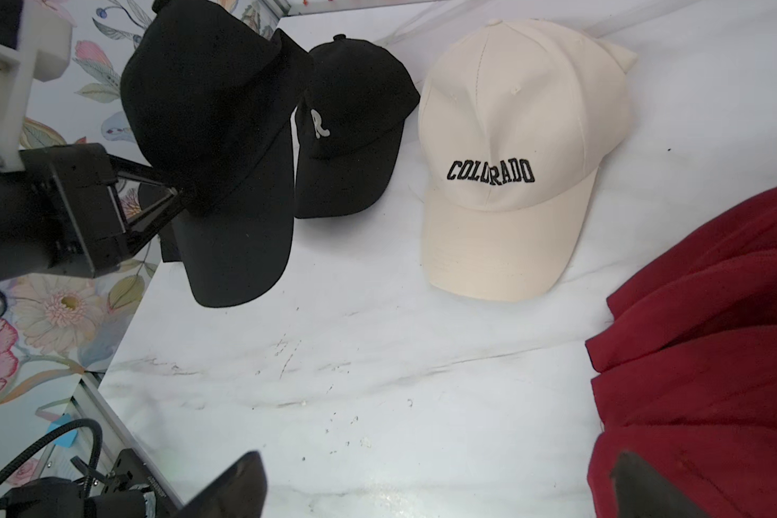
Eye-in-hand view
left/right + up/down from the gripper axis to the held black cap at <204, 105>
16.9 cm left, 7.3 cm up.

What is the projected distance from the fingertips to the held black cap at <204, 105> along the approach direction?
About 21.4 cm.

